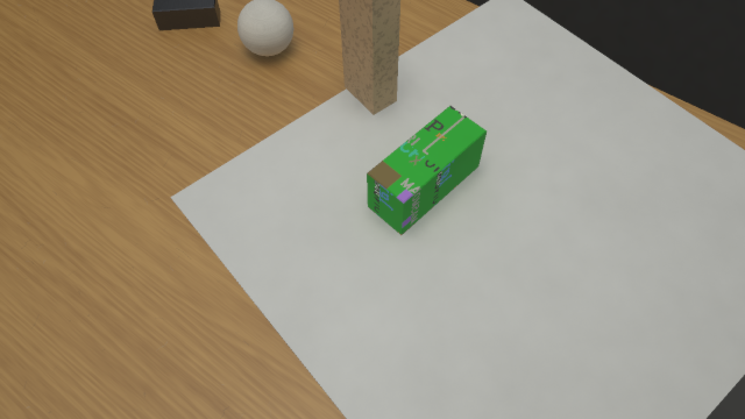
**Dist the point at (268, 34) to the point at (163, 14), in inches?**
5

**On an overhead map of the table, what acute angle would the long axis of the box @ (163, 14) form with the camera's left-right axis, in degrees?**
5

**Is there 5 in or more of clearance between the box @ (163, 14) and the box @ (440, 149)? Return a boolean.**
True

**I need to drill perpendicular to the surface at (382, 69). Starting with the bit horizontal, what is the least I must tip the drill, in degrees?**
0

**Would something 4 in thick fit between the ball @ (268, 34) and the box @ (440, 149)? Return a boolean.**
True

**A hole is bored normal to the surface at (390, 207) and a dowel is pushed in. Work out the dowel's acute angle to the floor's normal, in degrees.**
90

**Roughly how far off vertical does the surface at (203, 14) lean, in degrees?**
1

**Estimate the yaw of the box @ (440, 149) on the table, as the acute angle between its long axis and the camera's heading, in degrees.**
46

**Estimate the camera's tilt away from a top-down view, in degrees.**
32

